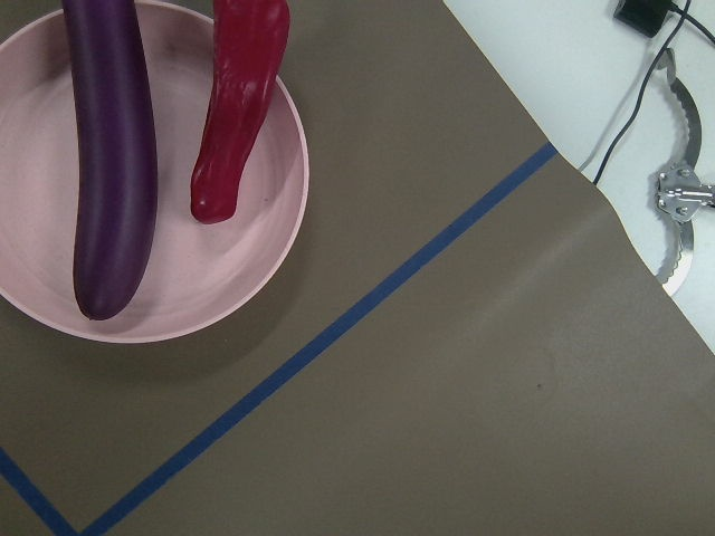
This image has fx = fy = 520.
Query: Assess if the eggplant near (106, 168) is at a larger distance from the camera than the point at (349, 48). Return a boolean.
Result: False
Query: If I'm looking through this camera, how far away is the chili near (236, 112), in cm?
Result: 28.9 cm
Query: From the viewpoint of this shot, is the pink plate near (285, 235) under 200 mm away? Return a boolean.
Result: False
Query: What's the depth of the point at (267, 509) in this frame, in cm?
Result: 32.9 cm
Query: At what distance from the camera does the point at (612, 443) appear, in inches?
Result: 14.3 in
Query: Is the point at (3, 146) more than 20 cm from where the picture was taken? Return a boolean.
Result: True
